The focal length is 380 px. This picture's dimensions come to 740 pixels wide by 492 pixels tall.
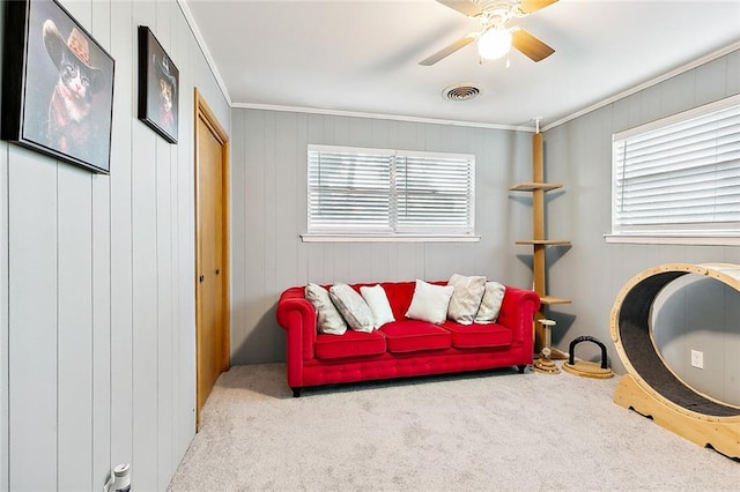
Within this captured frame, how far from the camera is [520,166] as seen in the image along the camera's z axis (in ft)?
14.4

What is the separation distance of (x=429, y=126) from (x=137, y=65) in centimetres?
312

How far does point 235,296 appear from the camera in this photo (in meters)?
3.68

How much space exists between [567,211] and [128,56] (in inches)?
155

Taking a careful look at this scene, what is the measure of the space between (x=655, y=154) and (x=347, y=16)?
2679 millimetres

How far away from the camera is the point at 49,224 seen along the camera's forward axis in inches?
38.0

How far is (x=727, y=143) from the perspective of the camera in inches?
103

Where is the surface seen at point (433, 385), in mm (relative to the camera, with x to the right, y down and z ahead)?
(521, 1153, 3154)

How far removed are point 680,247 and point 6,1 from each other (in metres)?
3.78

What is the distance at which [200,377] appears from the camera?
98.7 inches

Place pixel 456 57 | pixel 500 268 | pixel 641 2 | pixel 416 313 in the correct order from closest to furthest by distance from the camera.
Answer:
1. pixel 641 2
2. pixel 456 57
3. pixel 416 313
4. pixel 500 268

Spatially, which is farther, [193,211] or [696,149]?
[696,149]

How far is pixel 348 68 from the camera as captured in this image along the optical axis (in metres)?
2.88

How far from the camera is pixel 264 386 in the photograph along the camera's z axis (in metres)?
3.12

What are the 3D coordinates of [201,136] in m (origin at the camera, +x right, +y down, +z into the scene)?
(-1.19, -0.77, 2.69)

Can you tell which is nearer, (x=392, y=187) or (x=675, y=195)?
(x=675, y=195)

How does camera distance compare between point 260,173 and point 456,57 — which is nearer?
point 456,57

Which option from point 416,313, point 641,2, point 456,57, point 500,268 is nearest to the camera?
point 641,2

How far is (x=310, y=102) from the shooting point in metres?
3.60

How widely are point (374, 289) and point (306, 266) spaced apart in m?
0.76

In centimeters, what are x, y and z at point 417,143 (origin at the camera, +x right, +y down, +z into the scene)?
(52, -110, 410)

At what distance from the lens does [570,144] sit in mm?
3936

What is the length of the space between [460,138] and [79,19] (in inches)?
145
